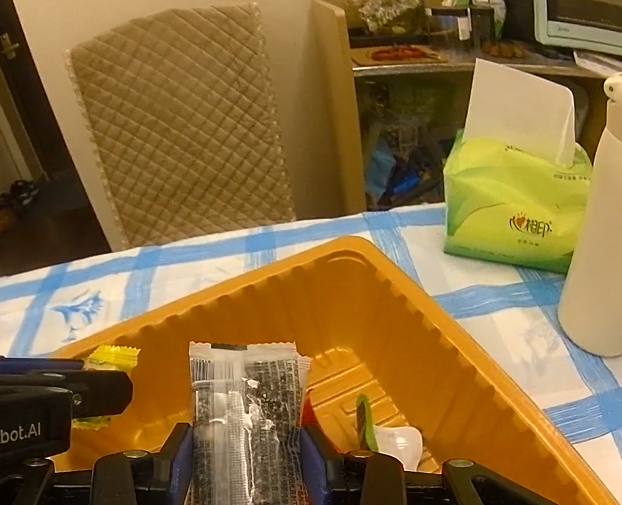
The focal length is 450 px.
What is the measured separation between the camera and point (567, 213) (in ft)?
1.044

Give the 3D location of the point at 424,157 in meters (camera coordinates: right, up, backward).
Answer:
(0.271, 0.229, -1.044)

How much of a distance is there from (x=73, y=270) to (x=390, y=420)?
0.359 metres

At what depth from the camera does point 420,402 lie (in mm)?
247

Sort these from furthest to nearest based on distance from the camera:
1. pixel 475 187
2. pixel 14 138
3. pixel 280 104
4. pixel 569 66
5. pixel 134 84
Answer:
pixel 14 138
pixel 280 104
pixel 134 84
pixel 569 66
pixel 475 187

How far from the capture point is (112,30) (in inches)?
33.21

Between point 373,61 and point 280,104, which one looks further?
point 280,104

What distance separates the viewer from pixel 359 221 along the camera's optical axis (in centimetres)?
43.5

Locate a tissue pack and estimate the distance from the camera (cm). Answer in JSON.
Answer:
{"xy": [516, 209], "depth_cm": 33.1}

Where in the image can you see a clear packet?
[248,446]

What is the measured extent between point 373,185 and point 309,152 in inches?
14.64

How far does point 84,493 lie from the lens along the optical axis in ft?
0.239

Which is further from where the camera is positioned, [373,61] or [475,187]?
[373,61]

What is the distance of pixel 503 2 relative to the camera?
86.5 cm

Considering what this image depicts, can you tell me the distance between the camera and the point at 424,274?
0.365 metres

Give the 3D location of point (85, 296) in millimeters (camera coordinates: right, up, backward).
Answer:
(-211, -37, -390)

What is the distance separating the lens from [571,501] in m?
0.148

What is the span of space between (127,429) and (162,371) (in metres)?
0.046

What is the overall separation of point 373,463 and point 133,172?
1.034 metres
